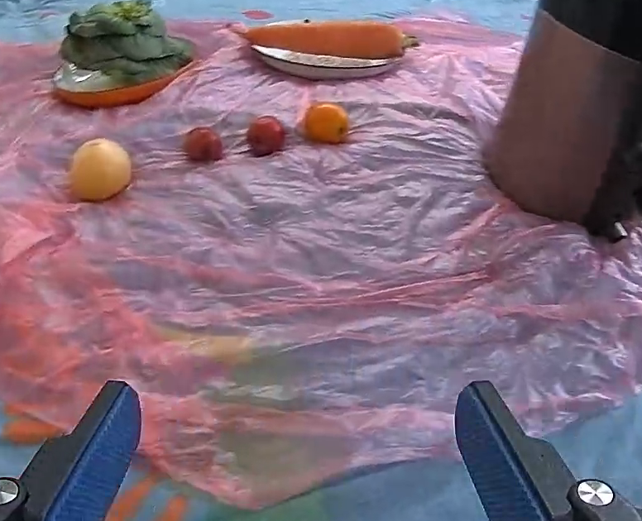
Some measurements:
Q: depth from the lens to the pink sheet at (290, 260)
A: Roughly 13.1 in from the viewpoint.
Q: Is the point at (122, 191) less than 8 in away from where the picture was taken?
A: No
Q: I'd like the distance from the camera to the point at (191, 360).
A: Estimated at 10.7 in.
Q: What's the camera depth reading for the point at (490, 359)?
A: 11.2 in from the camera.
